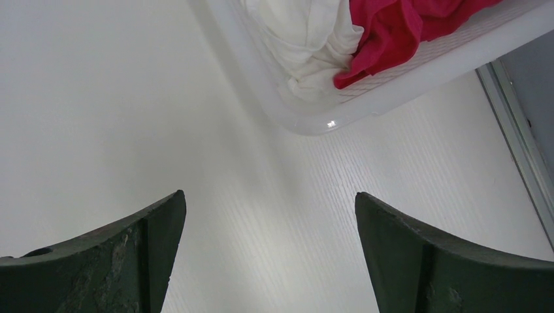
Depth estimate for the white t-shirt at [307, 33], please. [mm]
224 mm
I want to know how far the white basket at [366, 98] is from the camera. [mm]
186 mm
Of the two, point [81, 231] and the magenta t-shirt at [405, 27], which is closest to the camera?
the magenta t-shirt at [405, 27]
checking depth order, point [149, 234] or point [492, 77] nearer the camera?
point [149, 234]
Is point [46, 104] set back farther from the camera than point [434, 69]? Reply YES or NO.
YES
How far off is point [270, 110] from whoever took this picture? [mm]
190 mm
Distance between the white t-shirt at [307, 33] and the magenta t-shirt at [405, 27] please
[mm]
78 mm
I need the actual distance from point [270, 110] to the white basket at [366, 98], not the on-screen one. [mm]
64 mm
